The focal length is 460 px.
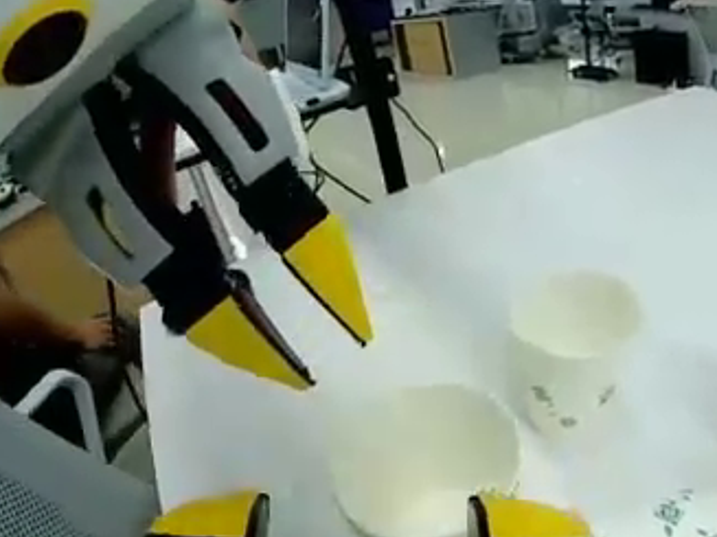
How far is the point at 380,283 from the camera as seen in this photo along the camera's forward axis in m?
0.431

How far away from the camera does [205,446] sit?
306 millimetres

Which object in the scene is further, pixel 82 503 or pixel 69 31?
pixel 82 503

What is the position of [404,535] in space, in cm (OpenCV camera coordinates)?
(1.6, 9.2, 13.8)

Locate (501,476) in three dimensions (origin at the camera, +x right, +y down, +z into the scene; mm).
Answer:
(52, 76, 150)

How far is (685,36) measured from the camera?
2.566 m

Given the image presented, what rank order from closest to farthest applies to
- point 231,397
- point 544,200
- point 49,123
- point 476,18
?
point 49,123
point 231,397
point 544,200
point 476,18

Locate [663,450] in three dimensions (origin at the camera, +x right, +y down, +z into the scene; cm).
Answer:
(18.3, 11.0, 21.6)

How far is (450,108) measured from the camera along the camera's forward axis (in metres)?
3.379

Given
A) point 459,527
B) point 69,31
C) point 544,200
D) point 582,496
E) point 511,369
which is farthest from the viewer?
point 544,200

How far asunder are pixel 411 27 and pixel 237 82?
16.302ft

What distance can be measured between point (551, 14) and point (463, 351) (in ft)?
16.877

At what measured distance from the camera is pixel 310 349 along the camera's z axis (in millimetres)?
375

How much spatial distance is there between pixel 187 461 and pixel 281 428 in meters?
0.076

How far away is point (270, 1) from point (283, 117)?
19.736ft

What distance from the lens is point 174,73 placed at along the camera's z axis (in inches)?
4.90

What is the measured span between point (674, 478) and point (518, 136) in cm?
268.3

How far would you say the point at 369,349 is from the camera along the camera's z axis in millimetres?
359

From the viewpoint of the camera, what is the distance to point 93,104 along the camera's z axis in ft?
0.408

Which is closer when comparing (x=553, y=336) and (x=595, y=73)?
(x=553, y=336)

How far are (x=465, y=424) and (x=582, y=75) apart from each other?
14.048 ft

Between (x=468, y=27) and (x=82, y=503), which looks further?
(x=468, y=27)

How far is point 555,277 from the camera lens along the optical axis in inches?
10.09
